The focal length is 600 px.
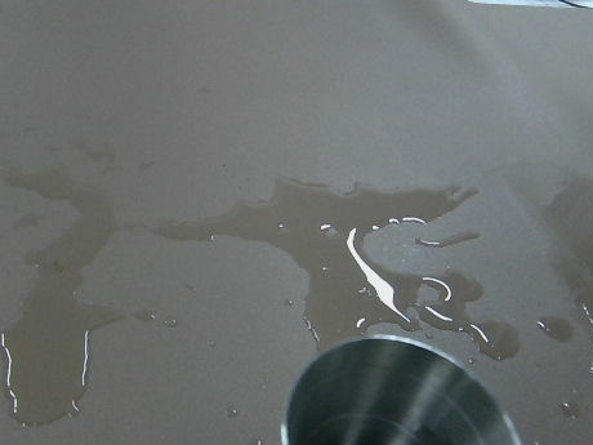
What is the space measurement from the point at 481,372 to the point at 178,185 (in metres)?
0.182

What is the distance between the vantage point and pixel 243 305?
27.8cm

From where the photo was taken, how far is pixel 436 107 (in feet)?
1.452

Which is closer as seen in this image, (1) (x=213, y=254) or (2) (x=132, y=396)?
(2) (x=132, y=396)

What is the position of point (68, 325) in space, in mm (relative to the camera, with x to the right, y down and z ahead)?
(-98, 44, 251)

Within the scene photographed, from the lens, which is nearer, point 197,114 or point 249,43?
point 197,114

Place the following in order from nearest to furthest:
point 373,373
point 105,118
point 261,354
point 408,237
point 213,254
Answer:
1. point 373,373
2. point 261,354
3. point 213,254
4. point 408,237
5. point 105,118

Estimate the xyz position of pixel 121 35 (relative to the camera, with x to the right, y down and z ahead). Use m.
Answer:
(-0.127, -0.136, 0.434)

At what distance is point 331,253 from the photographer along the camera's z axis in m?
0.314

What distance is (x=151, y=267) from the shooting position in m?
0.283

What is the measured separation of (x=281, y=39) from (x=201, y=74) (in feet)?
0.294

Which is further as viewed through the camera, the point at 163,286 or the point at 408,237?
the point at 408,237

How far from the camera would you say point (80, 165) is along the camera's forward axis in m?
0.326

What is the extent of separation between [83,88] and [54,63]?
3.4cm

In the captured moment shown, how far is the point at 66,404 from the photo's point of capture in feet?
0.741

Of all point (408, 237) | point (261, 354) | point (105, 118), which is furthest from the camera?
point (105, 118)

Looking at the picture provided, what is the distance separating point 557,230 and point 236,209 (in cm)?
19.1

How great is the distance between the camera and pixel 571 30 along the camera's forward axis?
0.594m

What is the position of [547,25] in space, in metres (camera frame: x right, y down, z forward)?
(0.238, -0.188, 0.594)

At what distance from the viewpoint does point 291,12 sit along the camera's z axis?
513 millimetres

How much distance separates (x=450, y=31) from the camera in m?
0.534

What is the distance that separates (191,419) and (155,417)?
1.4cm

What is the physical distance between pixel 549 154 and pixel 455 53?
133 mm
